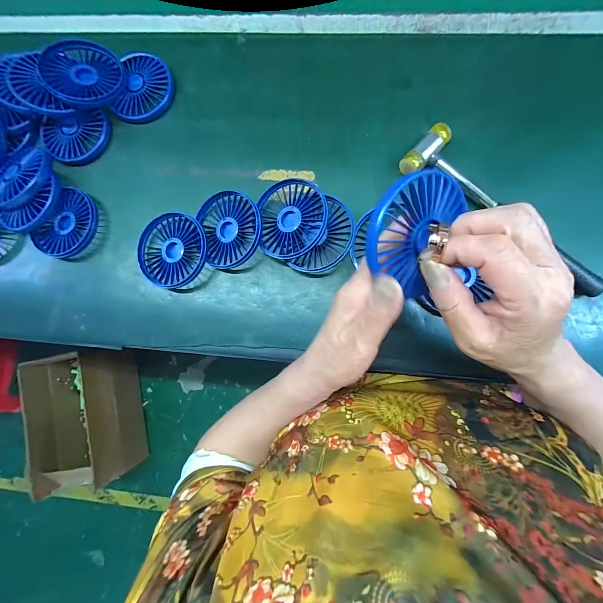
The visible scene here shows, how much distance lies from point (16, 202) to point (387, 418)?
47.2cm

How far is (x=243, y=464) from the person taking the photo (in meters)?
0.28

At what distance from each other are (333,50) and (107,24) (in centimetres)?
30.2

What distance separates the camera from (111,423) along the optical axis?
85.1 centimetres

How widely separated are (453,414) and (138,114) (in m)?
0.48

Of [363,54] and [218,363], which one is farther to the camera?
[218,363]

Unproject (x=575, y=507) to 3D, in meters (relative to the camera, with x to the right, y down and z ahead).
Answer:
(0.153, 0.115, 0.157)

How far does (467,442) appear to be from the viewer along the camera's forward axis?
203 mm

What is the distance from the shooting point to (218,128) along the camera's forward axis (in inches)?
14.02

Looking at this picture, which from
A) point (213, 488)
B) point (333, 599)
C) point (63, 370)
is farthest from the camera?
point (63, 370)

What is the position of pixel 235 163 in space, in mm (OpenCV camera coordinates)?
(-82, -172, 351)

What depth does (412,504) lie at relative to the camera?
0.554ft

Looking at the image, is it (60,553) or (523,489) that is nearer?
(523,489)

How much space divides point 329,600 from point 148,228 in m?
0.36

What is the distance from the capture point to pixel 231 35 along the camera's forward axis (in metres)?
0.36

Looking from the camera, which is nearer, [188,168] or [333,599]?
[333,599]

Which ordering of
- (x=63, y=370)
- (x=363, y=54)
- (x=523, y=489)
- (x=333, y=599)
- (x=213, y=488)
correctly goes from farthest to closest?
(x=63, y=370) > (x=363, y=54) > (x=213, y=488) > (x=523, y=489) > (x=333, y=599)

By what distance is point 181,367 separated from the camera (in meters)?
1.05

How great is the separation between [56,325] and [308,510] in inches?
14.42

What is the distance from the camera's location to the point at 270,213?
13.46 inches

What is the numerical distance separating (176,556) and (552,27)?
63.1cm

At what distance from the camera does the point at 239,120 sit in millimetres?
356

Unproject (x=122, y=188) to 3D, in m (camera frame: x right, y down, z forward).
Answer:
(-0.225, -0.142, 0.352)
